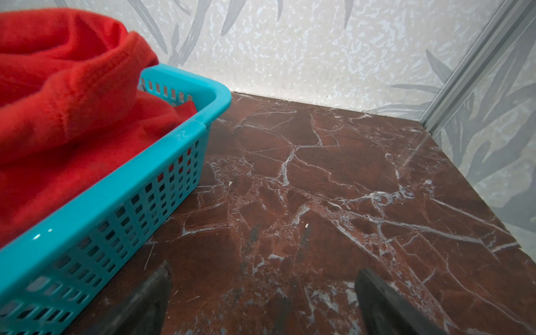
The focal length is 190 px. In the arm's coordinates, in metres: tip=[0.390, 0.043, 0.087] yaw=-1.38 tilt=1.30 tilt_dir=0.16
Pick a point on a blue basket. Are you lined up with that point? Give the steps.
Blue basket: pixel (109, 234)
Going straight down, the gripper lands at: (251, 315)
Gap right in the image ≈ -0.098 m
Gap up in the image ≈ 0.030 m
Image right, in the arm's axes = (cos(yaw), sin(yaw)) = (cos(-1.38), sin(-1.38)) = (0.190, -0.982)
Image up, in the arm's axes = (-sin(yaw), cos(yaw)) = (0.982, 0.190)
Move = gap right * image right + gap up * image up = -0.098 * (0.190, -0.982) + 0.030 * (0.982, 0.190) = (0.011, 0.102) m
New position = tip + move = (0.390, 0.043) + (0.011, 0.102) = (0.401, 0.145) m
Distance to move = sqrt(0.011^2 + 0.102^2) = 0.103 m
Lined up (within 0.02 m)? 0.103 >= 0.02, so no
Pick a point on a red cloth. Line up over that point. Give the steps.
Red cloth: pixel (79, 120)
Going straight down, the gripper lands at: (251, 315)
Gap right in the image ≈ -0.082 m
Gap up in the image ≈ 0.038 m
Image right, in the arm's axes = (cos(yaw), sin(yaw)) = (cos(-1.38), sin(-1.38)) = (0.190, -0.982)
Image up, in the arm's axes = (-sin(yaw), cos(yaw)) = (0.982, 0.190)
Move = gap right * image right + gap up * image up = -0.082 * (0.190, -0.982) + 0.038 * (0.982, 0.190) = (0.022, 0.088) m
New position = tip + move = (0.390, 0.043) + (0.022, 0.088) = (0.412, 0.131) m
Distance to move = sqrt(0.022^2 + 0.088^2) = 0.091 m
Lined up to begin with (within 0.02 m)? 0.091 >= 0.02, so no
